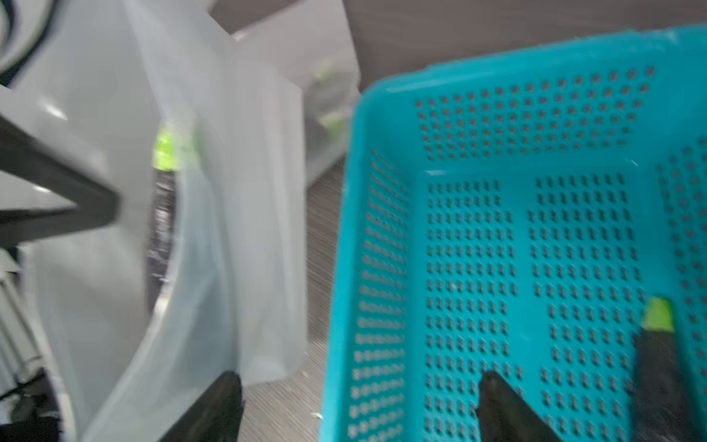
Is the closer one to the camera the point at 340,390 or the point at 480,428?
the point at 480,428

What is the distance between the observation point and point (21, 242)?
0.513 feet

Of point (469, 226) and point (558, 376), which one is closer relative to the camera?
point (558, 376)

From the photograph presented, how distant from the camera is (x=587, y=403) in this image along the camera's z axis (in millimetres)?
253

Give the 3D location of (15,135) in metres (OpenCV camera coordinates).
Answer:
(-0.142, -0.034, 0.143)

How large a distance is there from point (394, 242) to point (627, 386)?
0.199m

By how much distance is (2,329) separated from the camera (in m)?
0.562

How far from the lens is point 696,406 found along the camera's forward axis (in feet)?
0.743

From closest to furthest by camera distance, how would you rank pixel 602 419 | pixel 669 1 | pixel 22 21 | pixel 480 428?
pixel 480 428 < pixel 602 419 < pixel 669 1 < pixel 22 21

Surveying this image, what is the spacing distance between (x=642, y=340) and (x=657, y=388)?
0.031 metres

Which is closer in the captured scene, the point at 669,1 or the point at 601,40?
the point at 601,40

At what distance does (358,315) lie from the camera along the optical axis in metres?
0.242

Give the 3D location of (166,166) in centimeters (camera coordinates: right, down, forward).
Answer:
(-8.7, -2.4, 15.8)

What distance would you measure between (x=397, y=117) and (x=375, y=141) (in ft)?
0.096

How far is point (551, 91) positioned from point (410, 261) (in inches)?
7.15

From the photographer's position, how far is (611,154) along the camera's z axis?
281mm

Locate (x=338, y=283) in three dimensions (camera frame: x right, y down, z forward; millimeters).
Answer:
(-10, 40, 238)

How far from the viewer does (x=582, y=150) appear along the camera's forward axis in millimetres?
285

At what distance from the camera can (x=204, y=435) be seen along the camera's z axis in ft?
0.231

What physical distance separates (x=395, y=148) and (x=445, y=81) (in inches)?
3.20

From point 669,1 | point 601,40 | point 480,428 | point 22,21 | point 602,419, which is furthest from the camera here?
point 22,21

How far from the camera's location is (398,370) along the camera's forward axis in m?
0.292

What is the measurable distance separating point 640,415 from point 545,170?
0.608 ft
